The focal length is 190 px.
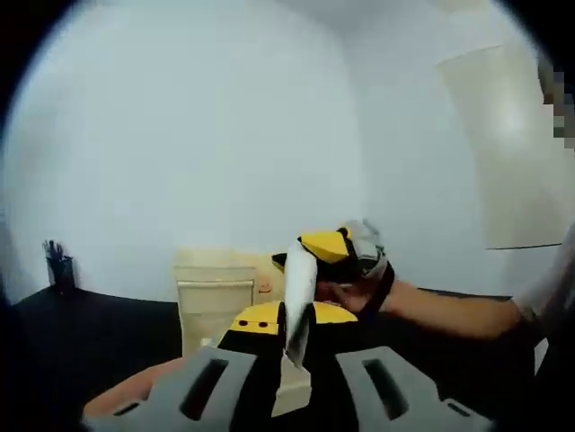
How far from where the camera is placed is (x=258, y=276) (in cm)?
43.3

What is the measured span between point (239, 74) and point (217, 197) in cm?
45.7

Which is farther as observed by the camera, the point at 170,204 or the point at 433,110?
the point at 433,110

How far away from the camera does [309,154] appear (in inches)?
25.24

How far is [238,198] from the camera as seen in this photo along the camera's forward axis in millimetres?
514

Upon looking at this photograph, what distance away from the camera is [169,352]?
0.648 feet

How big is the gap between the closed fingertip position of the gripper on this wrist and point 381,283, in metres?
0.155

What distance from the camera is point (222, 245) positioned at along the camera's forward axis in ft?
1.592

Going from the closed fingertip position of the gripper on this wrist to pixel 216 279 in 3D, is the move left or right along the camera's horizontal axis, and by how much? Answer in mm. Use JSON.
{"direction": "left", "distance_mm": 117}

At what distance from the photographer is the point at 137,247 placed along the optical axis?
1.202ft

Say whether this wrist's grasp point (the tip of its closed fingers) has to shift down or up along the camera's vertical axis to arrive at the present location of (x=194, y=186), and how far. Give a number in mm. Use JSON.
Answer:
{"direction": "up", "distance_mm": 128}

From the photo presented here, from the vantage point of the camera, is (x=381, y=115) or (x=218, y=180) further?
(x=381, y=115)

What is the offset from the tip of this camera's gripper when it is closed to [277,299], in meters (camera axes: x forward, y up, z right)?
(0.278, -0.137, -0.029)

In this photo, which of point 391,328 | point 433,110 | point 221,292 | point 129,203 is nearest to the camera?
point 221,292

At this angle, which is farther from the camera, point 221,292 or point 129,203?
point 129,203

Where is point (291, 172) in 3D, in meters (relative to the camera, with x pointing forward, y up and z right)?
(0.602, 0.141, 0.001)

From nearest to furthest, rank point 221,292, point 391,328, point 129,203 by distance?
point 221,292 → point 391,328 → point 129,203

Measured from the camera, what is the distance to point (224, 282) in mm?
282

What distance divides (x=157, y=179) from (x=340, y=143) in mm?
665

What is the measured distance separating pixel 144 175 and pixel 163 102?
23.8cm

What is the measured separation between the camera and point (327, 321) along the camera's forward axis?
81 mm

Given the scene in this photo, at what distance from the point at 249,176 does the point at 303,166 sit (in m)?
0.194

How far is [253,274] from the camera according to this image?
0.308 m

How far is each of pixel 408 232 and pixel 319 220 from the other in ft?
1.123

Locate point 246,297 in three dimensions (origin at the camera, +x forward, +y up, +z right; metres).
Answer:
(0.300, -0.139, -0.076)

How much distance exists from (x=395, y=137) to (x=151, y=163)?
856 mm

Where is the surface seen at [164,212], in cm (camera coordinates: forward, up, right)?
(41.2, 0.9, -32.4)
